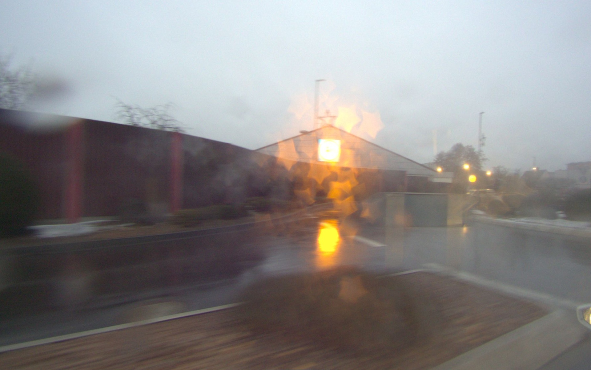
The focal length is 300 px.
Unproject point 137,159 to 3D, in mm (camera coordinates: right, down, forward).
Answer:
(-5272, -882, 9967)

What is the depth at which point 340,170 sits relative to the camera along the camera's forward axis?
27.4 meters

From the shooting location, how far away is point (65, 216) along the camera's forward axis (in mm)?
8675

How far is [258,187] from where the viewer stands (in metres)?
15.0

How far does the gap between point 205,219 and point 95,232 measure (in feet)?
10.4

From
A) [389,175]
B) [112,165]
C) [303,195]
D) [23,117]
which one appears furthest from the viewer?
[389,175]

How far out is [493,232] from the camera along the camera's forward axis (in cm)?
1393

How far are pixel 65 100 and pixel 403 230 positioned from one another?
31.7ft

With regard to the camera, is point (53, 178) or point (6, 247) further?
point (53, 178)

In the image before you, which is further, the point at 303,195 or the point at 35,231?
the point at 303,195

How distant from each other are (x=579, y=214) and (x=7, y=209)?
17427mm

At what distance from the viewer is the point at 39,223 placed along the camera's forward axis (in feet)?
25.7

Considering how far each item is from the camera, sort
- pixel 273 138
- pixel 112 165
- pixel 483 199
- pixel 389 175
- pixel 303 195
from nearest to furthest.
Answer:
pixel 112 165 < pixel 483 199 < pixel 303 195 < pixel 389 175 < pixel 273 138

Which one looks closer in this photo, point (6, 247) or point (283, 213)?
point (6, 247)

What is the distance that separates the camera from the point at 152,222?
27.8 feet

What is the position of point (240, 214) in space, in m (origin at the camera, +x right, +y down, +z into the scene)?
(-2.17, 0.98, 11.43)

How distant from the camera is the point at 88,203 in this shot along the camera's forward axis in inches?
357

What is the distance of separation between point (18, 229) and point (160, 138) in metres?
4.66

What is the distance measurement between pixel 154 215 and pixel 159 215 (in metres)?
0.23

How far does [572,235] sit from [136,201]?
527 inches

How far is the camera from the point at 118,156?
9.54m

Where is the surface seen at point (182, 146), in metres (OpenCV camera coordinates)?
(-4.25, -1.43, 11.13)

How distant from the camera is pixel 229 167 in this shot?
10.5 metres
